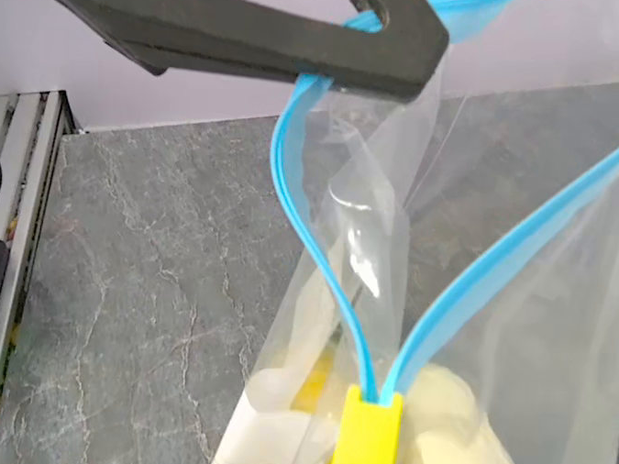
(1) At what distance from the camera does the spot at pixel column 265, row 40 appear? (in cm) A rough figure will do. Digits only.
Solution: 14
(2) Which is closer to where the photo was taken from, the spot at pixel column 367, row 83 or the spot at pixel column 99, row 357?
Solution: spot at pixel column 367, row 83
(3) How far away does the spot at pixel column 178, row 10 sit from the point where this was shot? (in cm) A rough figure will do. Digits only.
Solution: 14
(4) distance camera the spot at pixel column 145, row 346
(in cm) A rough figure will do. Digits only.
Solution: 45
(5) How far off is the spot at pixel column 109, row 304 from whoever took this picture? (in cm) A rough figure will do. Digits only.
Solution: 47
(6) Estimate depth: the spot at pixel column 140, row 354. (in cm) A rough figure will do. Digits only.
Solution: 44
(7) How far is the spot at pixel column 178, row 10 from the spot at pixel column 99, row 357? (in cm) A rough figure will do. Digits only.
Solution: 35
